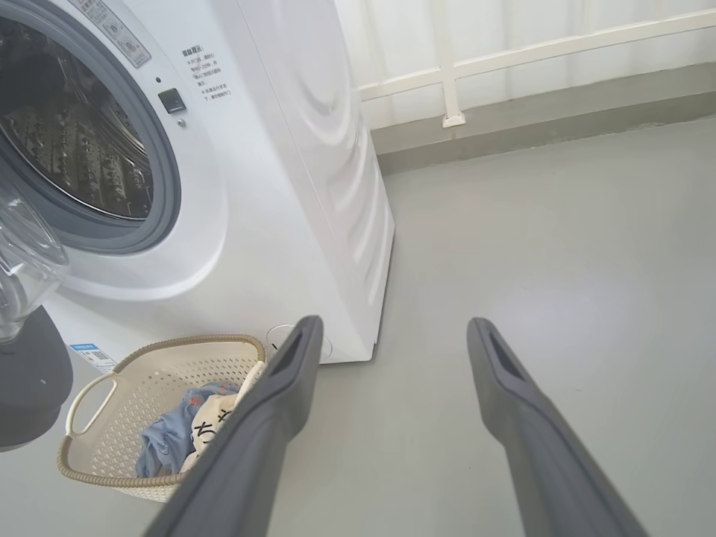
Input: Not the pixel distance, the real one: how far is the low grey kerb located at (616, 90) from the clothes located at (183, 432) in cm?
Output: 142.1 centimeters
Input: How far back is the low grey kerb located at (616, 90) relative to the clothes located at (183, 432), as seen by the camera in cm?
Output: 54.1 centimeters
Input: How far does the camera sit from the basket located at (131, 387) in cm?
Output: 63.7 centimeters
Input: What's the depth of the white railing located at (581, 41) in this frame in cm?
Output: 104.9 centimeters
Input: Can you estimate how far the surface at (285, 282) is from the white railing located at (581, 41) in cm?
Output: 113.6 centimeters
Input: Find the depth of the surface at (431, 204). Give it in cm.
Output: 102.2 centimeters
